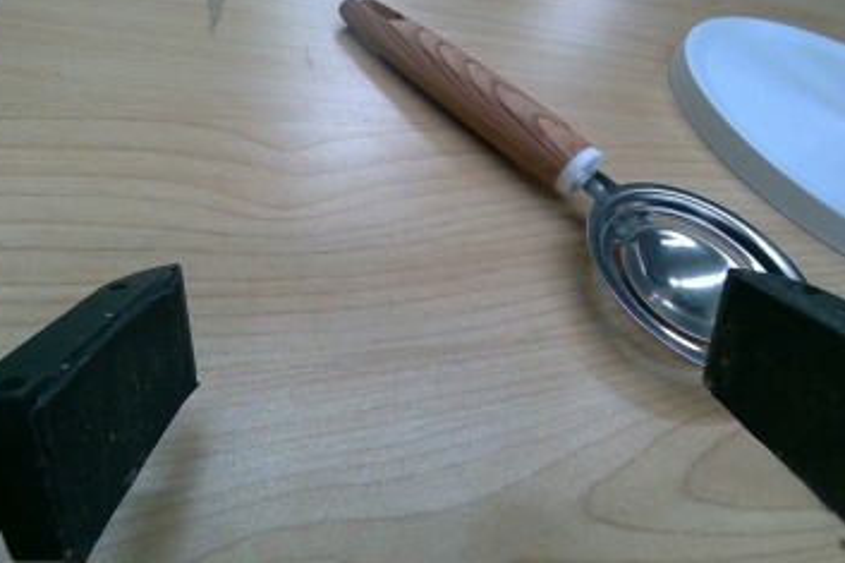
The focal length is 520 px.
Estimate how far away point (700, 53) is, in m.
0.258
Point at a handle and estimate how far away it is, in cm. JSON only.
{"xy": [513, 123], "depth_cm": 17.2}
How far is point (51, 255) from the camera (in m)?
0.122
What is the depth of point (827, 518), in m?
0.126
